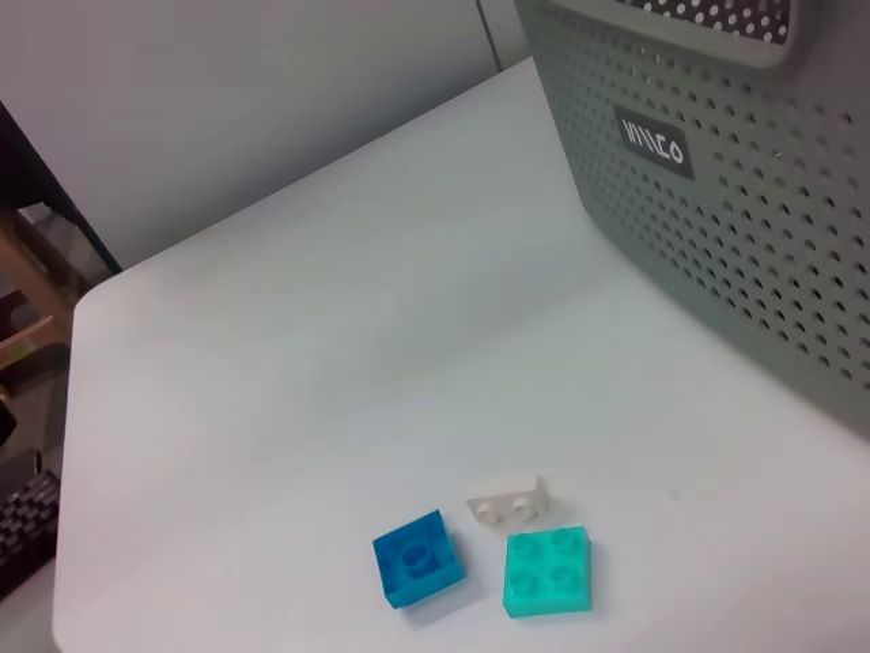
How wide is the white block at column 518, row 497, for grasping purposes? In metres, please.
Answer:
Best guess: 0.017 metres.
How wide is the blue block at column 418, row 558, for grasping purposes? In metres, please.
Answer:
Best guess: 0.032 metres.
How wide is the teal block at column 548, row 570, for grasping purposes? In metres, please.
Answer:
Best guess: 0.032 metres.
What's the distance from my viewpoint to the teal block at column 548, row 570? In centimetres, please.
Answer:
30.9 centimetres.
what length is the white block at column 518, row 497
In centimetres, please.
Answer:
Maybe 3.3 centimetres.
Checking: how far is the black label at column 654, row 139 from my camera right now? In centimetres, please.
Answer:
Its depth is about 33.2 centimetres.
